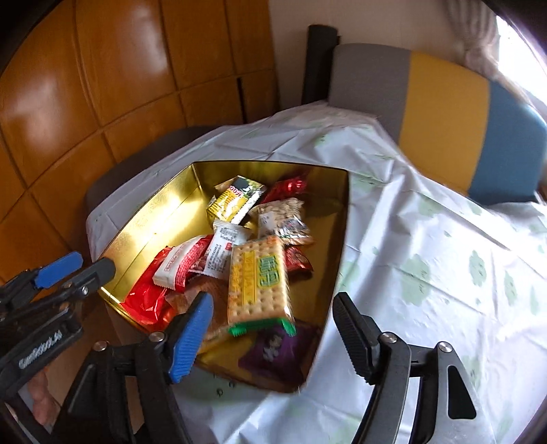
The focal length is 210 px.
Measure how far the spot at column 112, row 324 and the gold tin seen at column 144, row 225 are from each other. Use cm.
14.8
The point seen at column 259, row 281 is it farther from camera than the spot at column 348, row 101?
no
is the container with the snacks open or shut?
It's open, with its contents showing.
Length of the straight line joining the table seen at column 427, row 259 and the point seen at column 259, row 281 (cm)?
19.9
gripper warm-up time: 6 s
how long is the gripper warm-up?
6 s
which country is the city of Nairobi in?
Nairobi is in Kenya.
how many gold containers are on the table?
Just one
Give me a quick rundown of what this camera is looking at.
An open container with a shiny gold inside holds a mix of snack packets and sits on a table with a white leaf-patterned cover. Black gripper parts with blue pads show at the bottom and left edges. Behind the table are brown panels and a seat back in grey, yellow and blue.
